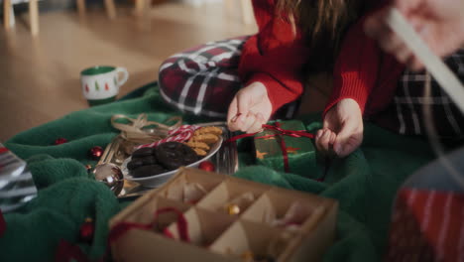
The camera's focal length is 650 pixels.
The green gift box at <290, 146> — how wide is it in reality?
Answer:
0.10 meters.
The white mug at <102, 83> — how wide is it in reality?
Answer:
0.13 meters.
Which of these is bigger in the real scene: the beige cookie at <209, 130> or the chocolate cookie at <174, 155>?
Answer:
The chocolate cookie.
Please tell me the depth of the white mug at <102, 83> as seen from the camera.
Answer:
1.69 meters.
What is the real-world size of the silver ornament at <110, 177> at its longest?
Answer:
0.06 meters.
